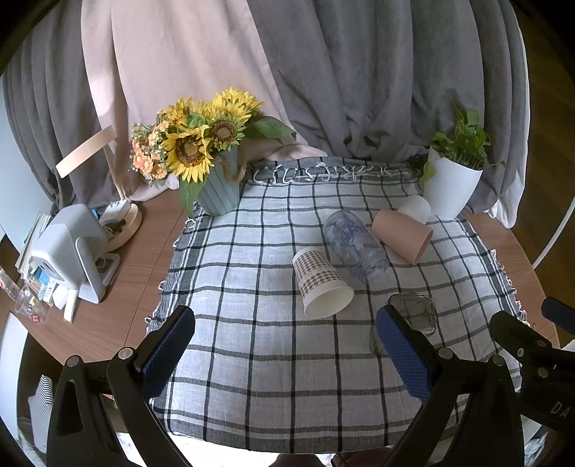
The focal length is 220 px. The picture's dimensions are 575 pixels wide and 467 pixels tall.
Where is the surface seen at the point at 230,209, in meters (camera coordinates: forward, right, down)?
(0.507, -0.136, -0.075)

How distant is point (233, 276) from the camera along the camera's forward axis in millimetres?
389

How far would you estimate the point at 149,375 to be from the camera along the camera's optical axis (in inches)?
2.22

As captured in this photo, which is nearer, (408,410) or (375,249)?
(408,410)

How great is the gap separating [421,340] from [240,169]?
46.5 cm

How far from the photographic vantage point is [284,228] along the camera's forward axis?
46.7 centimetres

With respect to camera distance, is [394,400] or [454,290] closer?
[394,400]

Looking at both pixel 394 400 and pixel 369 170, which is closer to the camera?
pixel 394 400

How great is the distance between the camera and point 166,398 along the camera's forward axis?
230 mm

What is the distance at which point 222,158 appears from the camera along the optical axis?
15.36 inches

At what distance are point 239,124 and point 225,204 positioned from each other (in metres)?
0.197

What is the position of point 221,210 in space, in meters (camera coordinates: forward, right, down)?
(0.489, -0.152, -0.071)

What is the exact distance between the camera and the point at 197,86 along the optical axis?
400mm

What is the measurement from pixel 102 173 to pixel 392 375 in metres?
0.868

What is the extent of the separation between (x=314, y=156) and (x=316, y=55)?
0.269m

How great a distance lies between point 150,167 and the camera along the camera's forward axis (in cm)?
29.9

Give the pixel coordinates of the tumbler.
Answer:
(413,313)

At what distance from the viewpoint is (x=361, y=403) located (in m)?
0.229
